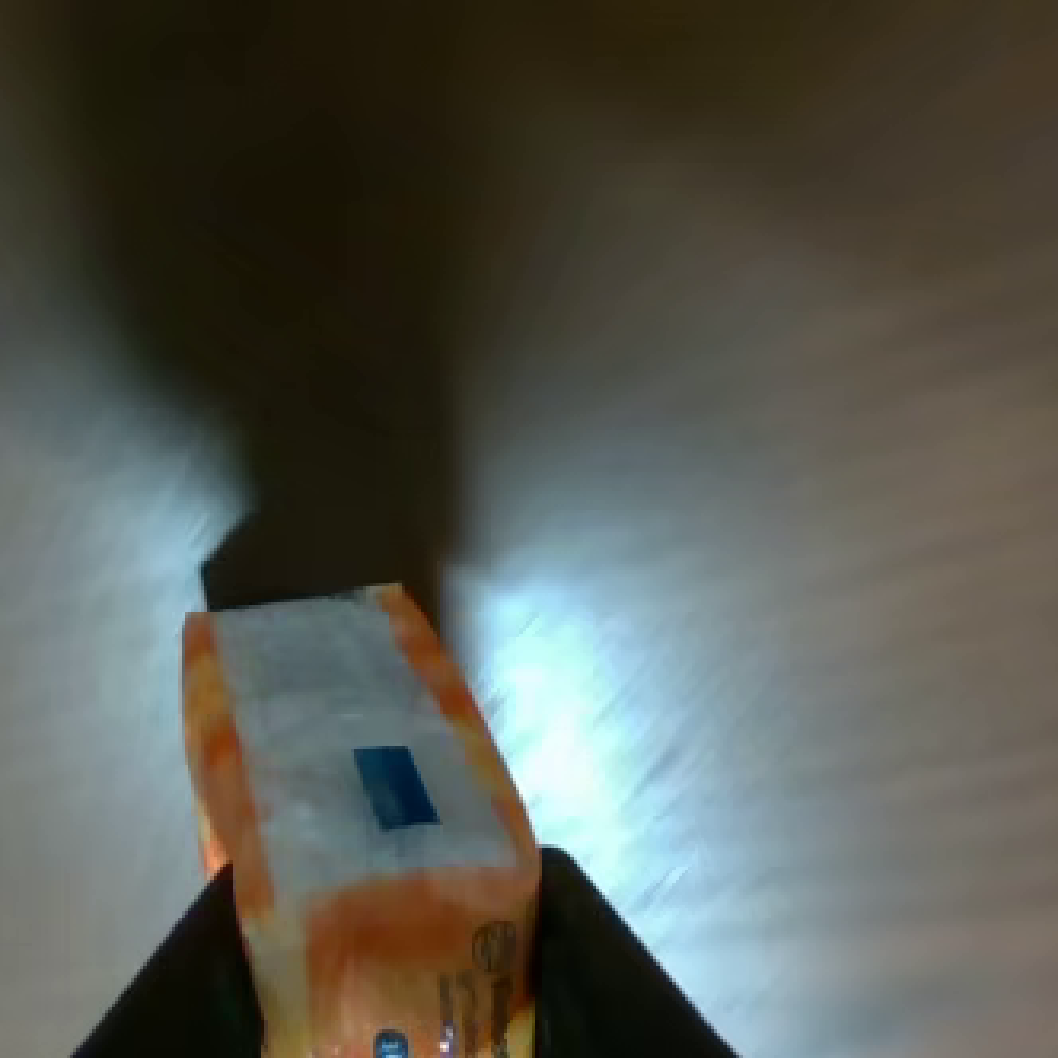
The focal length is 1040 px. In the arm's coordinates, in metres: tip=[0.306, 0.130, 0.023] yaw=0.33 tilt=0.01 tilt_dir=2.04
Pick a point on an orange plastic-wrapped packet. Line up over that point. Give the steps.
Orange plastic-wrapped packet: pixel (364, 823)
Where the gripper would land: (380, 728)
Gap right in the image ≈ 0.000 m
Gap up in the image ≈ 0.020 m, ignoring height (the point only appears below the landing spot because of the viewpoint)
Image right, in the arm's axes = (cos(yaw), sin(yaw)) = (cos(0.33), sin(0.33)) = (0.946, 0.324)
Image up, in the arm's axes = (-sin(yaw), cos(yaw)) = (-0.324, 0.946)
Move = gap right × image right + gap up × image up = 0.000 × (0.946, 0.324) + 0.020 × (-0.324, 0.946) = (-0.006, 0.019) m
New position = tip + move = (0.306, 0.130) + (-0.006, 0.019) = (0.300, 0.149) m
Distance to move = √((-0.006)² + 0.019²) = 0.01992 m
Lined up already (within 0.02 m)? 0.01992 < 0.02, so yes
